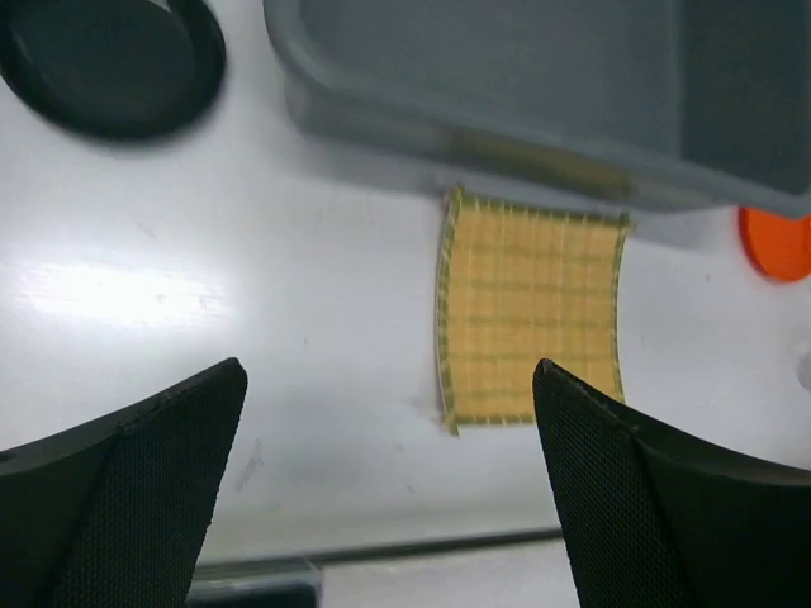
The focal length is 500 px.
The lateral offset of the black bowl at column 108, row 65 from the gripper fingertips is 211 mm to the left.
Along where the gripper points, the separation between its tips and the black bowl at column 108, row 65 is 277 mm.
